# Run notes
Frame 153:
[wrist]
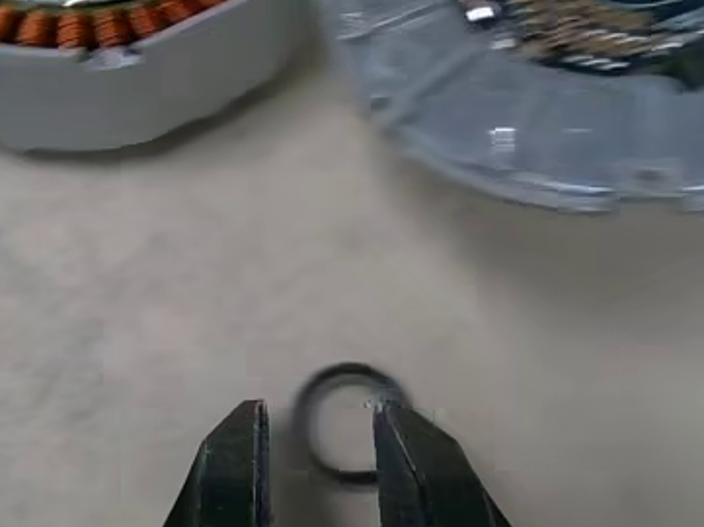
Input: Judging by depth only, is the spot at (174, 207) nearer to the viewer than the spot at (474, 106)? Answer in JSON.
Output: {"estimate": false}
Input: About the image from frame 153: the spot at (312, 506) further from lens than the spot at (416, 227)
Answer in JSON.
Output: {"estimate": false}
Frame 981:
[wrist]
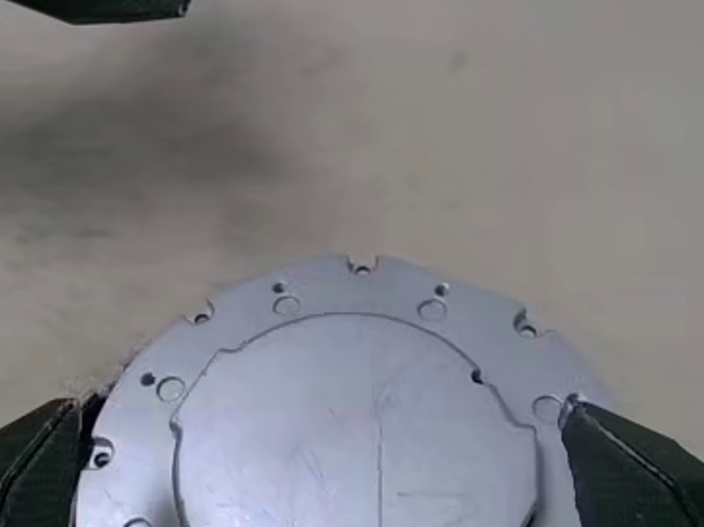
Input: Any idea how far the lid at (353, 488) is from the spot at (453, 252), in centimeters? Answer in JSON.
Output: {"estimate_cm": 8.1}
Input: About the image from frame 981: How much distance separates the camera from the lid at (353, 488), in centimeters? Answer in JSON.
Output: {"estimate_cm": 10.7}
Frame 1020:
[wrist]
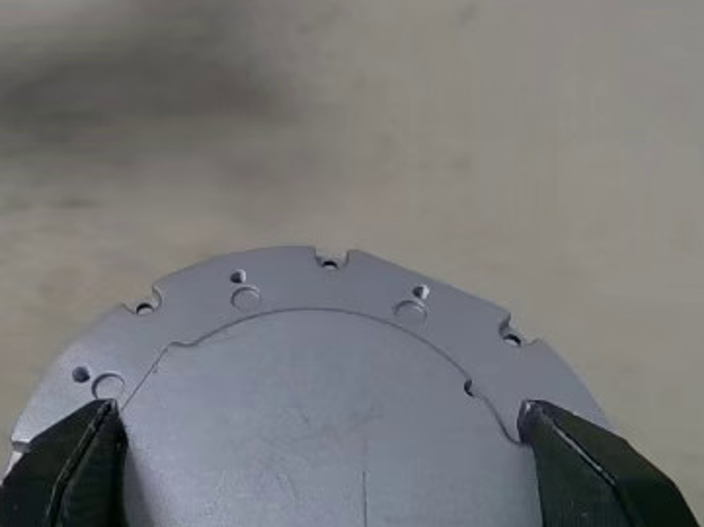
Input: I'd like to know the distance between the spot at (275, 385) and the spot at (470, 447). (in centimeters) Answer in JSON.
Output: {"estimate_cm": 2.6}
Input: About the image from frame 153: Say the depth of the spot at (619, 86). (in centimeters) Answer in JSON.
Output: {"estimate_cm": 10.0}
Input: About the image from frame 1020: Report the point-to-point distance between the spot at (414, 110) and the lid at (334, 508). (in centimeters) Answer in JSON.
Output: {"estimate_cm": 14.2}
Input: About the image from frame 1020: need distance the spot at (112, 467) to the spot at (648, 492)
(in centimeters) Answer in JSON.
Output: {"estimate_cm": 6.0}
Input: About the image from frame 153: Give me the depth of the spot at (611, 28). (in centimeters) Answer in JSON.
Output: {"estimate_cm": 10.7}
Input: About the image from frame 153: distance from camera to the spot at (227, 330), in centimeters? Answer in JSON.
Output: {"estimate_cm": 11.5}
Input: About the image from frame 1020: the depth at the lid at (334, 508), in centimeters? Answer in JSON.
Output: {"estimate_cm": 9.3}
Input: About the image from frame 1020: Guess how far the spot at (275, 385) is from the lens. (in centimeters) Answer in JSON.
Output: {"estimate_cm": 10.4}
